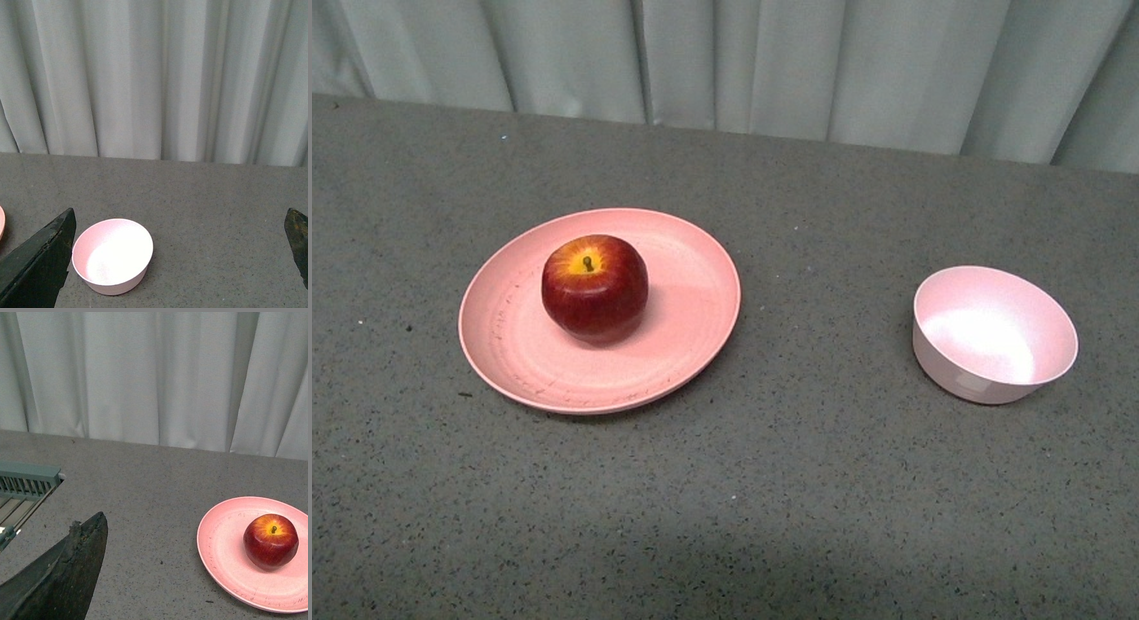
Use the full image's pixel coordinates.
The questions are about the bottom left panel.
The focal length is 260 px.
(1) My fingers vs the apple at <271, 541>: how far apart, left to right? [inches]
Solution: Approximately 4.3 in right.
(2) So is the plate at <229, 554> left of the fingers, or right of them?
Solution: right
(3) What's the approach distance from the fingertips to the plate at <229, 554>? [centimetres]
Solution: It's 22.5 cm.
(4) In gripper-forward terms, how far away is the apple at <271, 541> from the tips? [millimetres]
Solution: That'd be 195 mm.
